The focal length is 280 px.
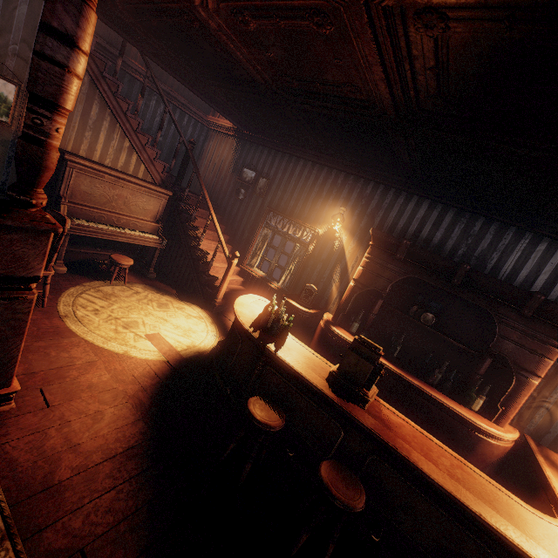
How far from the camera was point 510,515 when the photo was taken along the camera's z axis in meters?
2.29

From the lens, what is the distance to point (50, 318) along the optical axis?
3.57m

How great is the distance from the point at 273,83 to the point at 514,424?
617cm

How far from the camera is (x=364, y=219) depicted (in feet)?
18.5

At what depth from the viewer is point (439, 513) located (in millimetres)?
2330

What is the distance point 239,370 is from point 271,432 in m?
1.12

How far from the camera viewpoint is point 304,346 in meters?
3.67

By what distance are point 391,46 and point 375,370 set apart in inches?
113

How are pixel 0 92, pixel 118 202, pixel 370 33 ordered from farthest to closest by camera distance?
1. pixel 118 202
2. pixel 0 92
3. pixel 370 33

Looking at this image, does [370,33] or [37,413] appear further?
[37,413]

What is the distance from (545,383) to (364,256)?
10.6 feet

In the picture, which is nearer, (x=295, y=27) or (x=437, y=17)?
(x=437, y=17)

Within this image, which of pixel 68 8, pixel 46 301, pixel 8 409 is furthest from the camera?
pixel 46 301

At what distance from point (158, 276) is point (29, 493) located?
480cm

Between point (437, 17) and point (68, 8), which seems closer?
point (68, 8)

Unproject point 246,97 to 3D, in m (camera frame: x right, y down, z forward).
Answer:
(-0.56, -3.13, 4.80)

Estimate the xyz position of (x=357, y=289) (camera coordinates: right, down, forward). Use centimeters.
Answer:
(148, 20, 523)

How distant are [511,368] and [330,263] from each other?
11.1ft

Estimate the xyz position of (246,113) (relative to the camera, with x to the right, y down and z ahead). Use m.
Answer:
(-0.67, -3.40, 5.73)

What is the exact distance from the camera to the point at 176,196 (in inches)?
259

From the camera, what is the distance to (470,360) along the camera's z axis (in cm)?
457

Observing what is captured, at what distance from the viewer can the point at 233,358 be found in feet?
12.0

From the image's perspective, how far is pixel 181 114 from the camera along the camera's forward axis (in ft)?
24.1
